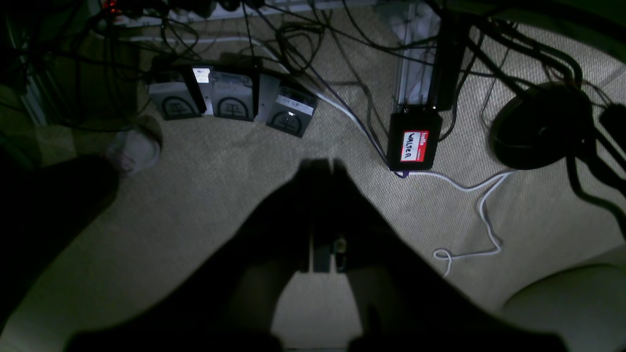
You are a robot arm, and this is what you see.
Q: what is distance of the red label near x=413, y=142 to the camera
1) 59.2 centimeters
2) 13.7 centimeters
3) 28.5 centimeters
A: 1)
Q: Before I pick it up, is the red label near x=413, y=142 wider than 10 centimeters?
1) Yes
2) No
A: 2)
